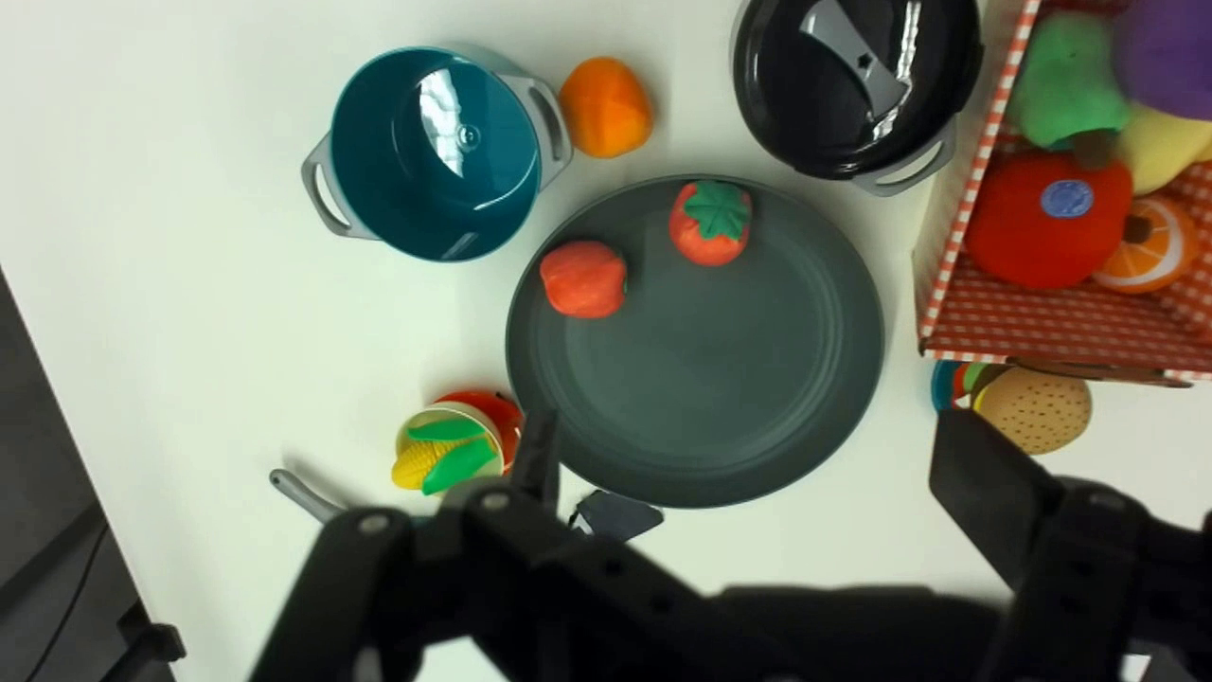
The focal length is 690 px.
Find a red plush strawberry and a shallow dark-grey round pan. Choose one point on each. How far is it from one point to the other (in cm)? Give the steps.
Red plush strawberry: at (713, 206), depth ≈ 40.4 cm
Shallow dark-grey round pan: at (708, 389), depth ≈ 50.7 cm
Difference in the image plane ≈ 11.4 cm
Depth difference = 50.7 − 40.4 = 10.3 cm
Total distance = √(difference in the image plane² + depth difference²) = √(11.4² + 10.3²) = 15.4 cm
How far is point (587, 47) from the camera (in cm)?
41.7
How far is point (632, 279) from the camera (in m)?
0.474
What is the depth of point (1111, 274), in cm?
40.8
